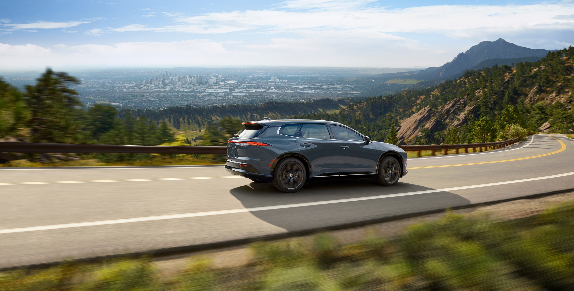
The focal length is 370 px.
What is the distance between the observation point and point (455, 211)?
6492mm

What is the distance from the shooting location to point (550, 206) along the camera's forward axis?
6238 millimetres

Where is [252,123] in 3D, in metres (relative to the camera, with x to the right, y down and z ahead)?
(-0.69, -0.45, 7.39)

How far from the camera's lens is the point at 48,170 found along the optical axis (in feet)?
30.7

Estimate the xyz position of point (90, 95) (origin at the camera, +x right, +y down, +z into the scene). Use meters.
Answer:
(-17.94, -4.57, 33.97)

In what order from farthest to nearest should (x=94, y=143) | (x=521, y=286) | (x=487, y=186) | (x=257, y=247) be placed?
(x=94, y=143)
(x=487, y=186)
(x=257, y=247)
(x=521, y=286)

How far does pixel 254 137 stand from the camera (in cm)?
715

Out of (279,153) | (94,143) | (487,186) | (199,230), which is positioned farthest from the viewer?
(94,143)

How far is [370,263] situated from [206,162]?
9971 mm

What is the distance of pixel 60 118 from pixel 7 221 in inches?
354

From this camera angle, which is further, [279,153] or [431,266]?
[279,153]

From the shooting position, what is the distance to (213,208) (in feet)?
20.0

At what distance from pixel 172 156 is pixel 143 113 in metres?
4.22

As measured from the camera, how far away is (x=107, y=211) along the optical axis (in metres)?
5.66

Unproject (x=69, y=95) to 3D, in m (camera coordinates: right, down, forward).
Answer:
(-7.98, -1.83, 13.59)

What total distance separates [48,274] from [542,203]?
793 centimetres

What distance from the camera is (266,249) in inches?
154

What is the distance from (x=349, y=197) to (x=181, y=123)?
7035 cm

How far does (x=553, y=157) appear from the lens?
1828cm

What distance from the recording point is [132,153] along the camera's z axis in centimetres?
1204

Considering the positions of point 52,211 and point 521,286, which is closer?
point 521,286

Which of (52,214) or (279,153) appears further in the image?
(279,153)

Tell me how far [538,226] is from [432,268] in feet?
7.13
